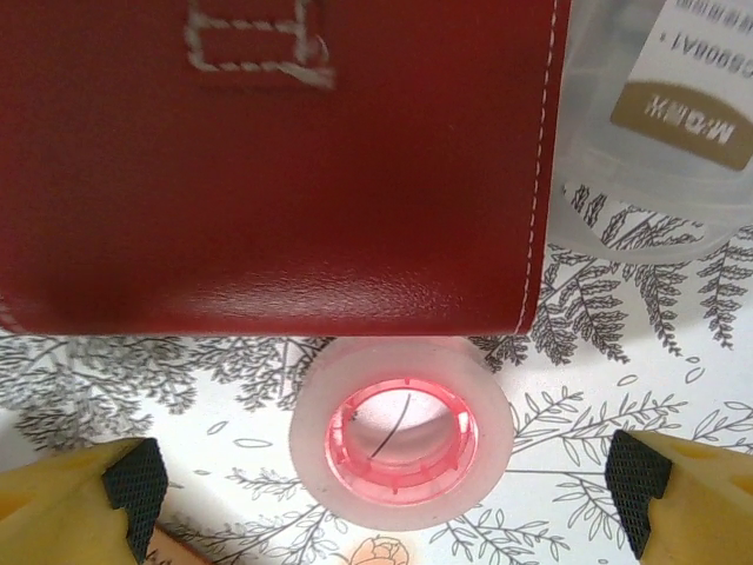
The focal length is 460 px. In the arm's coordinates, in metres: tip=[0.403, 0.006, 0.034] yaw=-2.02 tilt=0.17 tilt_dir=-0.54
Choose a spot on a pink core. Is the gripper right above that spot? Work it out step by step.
Pink core: pixel (400, 438)
Where the gripper would land: (383, 406)
Gap right in the picture ≈ 0.004 m
Gap up in the picture ≈ -0.009 m
Picture right, in the arm's axes = (cos(yaw), sin(yaw)) = (cos(-2.02), sin(-2.02)) = (-0.434, -0.901)
Picture up, in the arm's axes = (-sin(yaw), cos(yaw)) = (0.901, -0.434)
Move = gap right × picture right + gap up × picture up = 0.004 × (-0.434, -0.901) + (-0.009) × (0.901, -0.434) = (-0.010, 0.000) m
Target = tip + move = (0.403, 0.006) + (-0.010, 0.000) = (0.393, 0.006) m
Length of the move = √((-0.010)² + 0.000²) = 0.010 m
Lined up (within 0.02 m)? 0.010 < 0.02, so yes
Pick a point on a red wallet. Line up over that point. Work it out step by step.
Red wallet: pixel (271, 165)
Where the gripper would land: (383, 406)
Gap right in the picture ≈ -0.019 m
Gap up in the picture ≈ 0.058 m
Picture right, in the arm's axes = (cos(yaw), sin(yaw)) = (cos(-2.02), sin(-2.02)) = (-0.434, -0.901)
Picture up, in the arm's axes = (-sin(yaw), cos(yaw)) = (0.901, -0.434)
Move = gap right × picture right + gap up × picture up = -0.019 × (-0.434, -0.901) + 0.058 × (0.901, -0.434) = (0.061, -0.008) m
Target = tip + move = (0.403, 0.006) + (0.061, -0.008) = (0.464, -0.002) m
Length of the move = √(0.061² + (-0.008)²) = 0.062 m
Lined up already (within 0.02 m)? 0.062 ≥ 0.02, so no
